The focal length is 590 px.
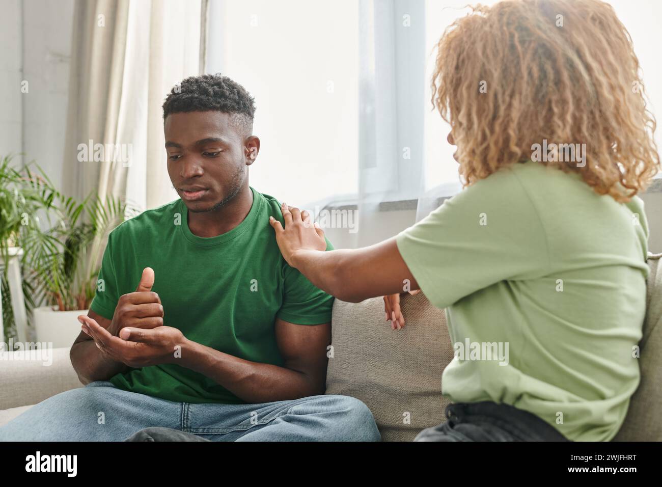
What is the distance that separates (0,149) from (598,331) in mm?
3666

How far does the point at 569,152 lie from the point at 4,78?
371 centimetres

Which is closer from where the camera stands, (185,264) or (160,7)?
(185,264)

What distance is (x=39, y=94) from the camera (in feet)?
12.1

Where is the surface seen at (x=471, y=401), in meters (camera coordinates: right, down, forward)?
(0.23, 0.25, 0.95)

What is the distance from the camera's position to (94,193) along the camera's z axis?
2914 mm

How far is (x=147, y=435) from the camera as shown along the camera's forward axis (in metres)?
1.07

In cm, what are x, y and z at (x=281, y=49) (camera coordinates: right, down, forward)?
(-20, -80, 242)

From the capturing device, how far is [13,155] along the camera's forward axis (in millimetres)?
3604

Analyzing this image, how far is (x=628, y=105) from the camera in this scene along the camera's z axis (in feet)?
3.02

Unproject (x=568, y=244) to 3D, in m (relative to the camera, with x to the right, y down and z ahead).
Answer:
(0.36, 0.00, 0.88)

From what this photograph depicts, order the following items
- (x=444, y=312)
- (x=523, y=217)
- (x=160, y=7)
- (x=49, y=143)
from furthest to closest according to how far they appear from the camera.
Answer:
(x=49, y=143) → (x=160, y=7) → (x=444, y=312) → (x=523, y=217)

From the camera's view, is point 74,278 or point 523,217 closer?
point 523,217

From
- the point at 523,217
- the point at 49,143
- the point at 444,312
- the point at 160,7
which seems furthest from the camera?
the point at 49,143

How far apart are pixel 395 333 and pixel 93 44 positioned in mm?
2354

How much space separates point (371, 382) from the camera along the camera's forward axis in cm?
138

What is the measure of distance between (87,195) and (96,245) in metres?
0.42

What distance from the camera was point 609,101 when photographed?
90 cm

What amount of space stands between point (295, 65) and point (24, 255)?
1.62 meters

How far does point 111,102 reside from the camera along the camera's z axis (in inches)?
109

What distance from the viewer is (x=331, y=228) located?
2.21m
